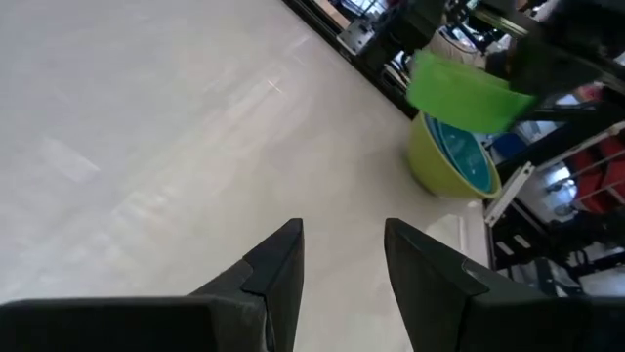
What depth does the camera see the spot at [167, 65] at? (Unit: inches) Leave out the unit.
13.5
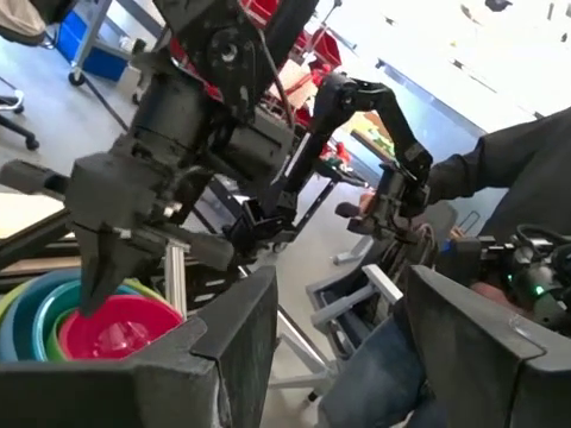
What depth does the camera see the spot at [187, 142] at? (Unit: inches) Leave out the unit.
10.3
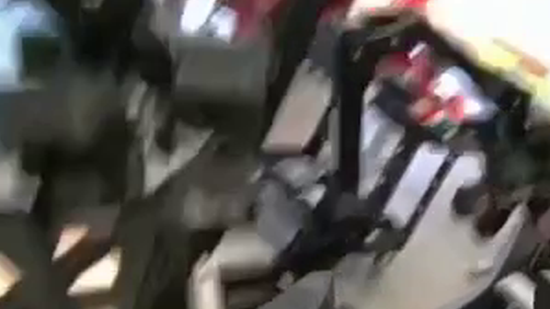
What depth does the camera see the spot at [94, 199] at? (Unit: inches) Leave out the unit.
13.0
